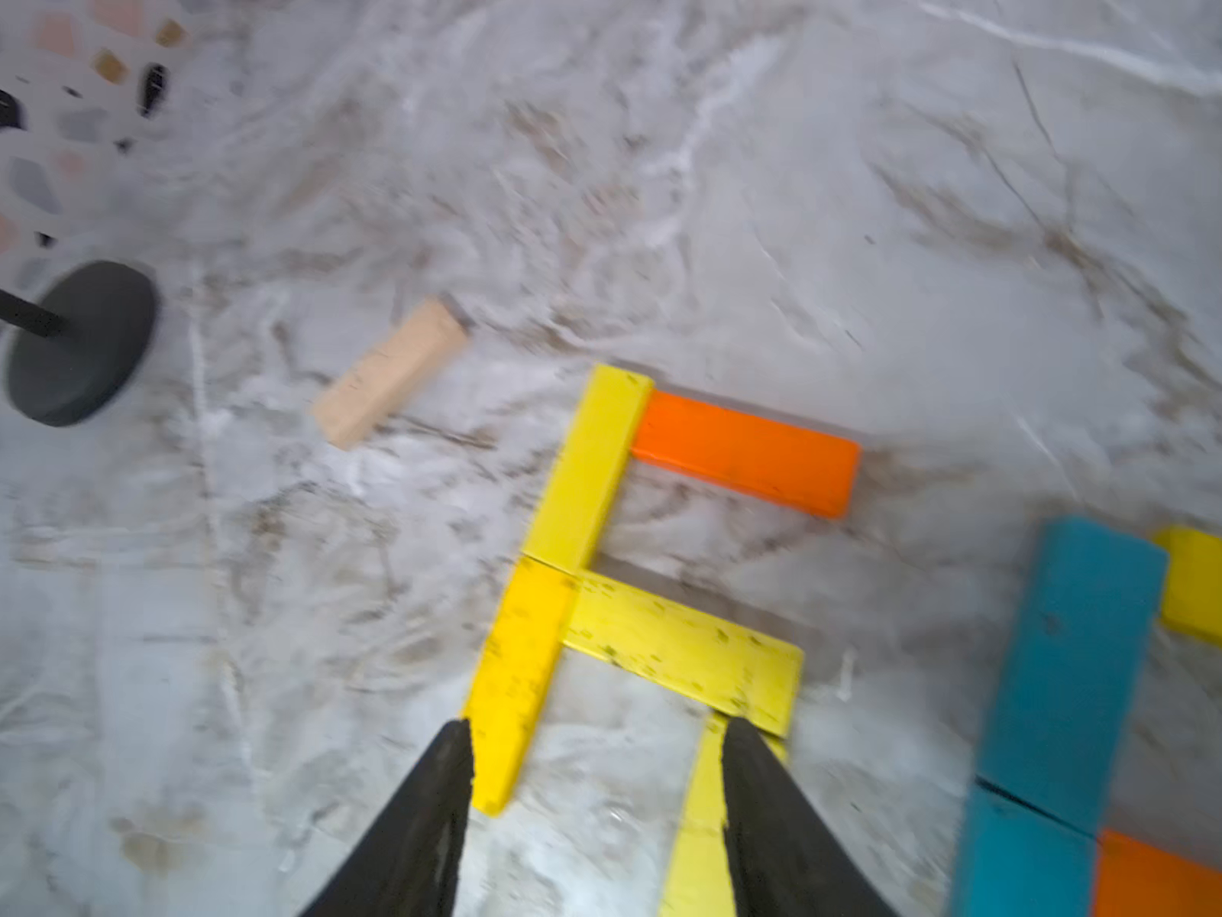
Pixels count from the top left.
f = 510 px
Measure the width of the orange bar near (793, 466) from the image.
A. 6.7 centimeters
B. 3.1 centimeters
B
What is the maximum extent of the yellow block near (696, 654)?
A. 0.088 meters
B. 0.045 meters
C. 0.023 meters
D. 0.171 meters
A
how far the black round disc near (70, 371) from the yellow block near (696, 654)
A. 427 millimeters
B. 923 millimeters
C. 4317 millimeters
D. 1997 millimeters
A
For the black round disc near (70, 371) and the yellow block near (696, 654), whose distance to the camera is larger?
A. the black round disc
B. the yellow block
A
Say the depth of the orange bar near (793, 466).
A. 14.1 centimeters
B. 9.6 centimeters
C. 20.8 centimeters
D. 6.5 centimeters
C
